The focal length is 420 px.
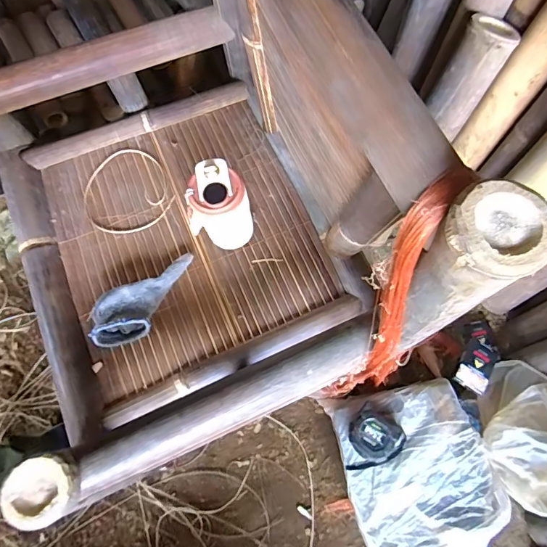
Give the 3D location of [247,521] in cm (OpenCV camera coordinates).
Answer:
(-4.8, 48.9, 87.6)

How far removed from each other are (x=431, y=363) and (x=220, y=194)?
63.3 centimetres

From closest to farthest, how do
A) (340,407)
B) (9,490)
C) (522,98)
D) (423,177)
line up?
1. (423,177)
2. (9,490)
3. (522,98)
4. (340,407)

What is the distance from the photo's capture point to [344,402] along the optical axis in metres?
0.853

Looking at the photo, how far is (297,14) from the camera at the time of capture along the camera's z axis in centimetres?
37.0

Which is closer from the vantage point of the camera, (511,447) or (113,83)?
(113,83)

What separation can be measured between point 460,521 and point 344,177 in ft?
2.088

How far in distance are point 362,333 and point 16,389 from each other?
82.3 centimetres

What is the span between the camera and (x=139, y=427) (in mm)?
514

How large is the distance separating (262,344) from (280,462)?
391 mm

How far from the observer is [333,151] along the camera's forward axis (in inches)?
20.04

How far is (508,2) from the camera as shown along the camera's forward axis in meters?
0.623

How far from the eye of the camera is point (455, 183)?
296mm

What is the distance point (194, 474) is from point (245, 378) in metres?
0.502

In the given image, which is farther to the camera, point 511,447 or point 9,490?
point 511,447

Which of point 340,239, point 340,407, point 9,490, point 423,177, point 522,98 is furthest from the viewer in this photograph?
point 340,407

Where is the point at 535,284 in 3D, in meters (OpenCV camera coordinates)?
(0.527, 0.021, 0.816)

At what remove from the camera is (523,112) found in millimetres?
654

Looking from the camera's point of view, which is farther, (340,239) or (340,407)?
(340,407)

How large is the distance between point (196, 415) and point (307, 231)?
338 millimetres

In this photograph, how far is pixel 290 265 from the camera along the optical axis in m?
0.689

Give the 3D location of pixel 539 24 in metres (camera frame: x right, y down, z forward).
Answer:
(0.398, -0.374, 0.582)

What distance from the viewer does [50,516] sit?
0.461m
